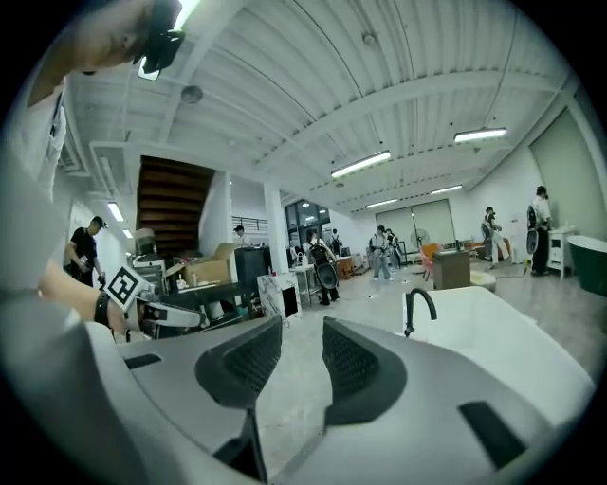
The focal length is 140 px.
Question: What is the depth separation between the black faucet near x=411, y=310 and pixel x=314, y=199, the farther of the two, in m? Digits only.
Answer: 3.60

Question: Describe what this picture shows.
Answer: A wide fisheye view from a gripper shows a large, bright room where several people are standing or working among furniture and equipment, with a white basin close by on the right.

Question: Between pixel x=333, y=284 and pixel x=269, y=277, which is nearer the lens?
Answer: pixel x=269, y=277

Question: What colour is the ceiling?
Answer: The ceiling is white.

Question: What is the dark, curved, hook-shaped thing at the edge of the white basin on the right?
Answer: A faucet.

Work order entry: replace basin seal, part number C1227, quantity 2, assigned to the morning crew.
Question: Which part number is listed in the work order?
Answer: C1227

